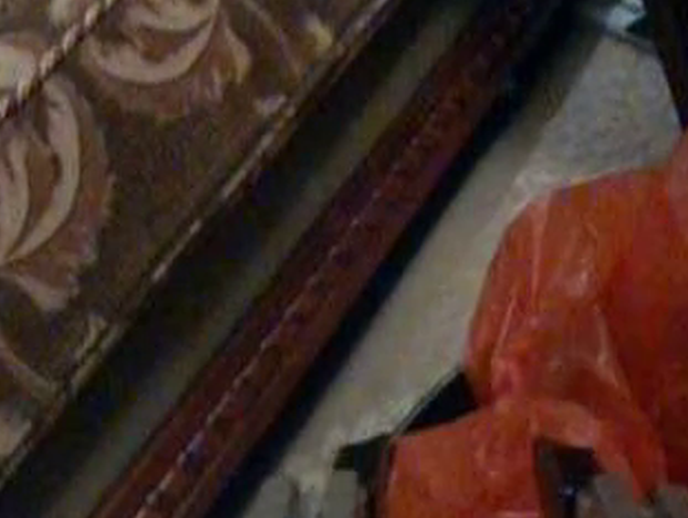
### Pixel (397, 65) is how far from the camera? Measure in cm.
91.7 centimeters.

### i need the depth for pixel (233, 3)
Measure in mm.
708 millimeters.

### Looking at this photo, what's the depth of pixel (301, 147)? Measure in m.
0.837 meters.

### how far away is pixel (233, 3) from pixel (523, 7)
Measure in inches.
19.7 inches.

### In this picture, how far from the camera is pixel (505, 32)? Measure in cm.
101.5 centimeters.

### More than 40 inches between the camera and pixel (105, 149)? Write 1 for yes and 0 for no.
0

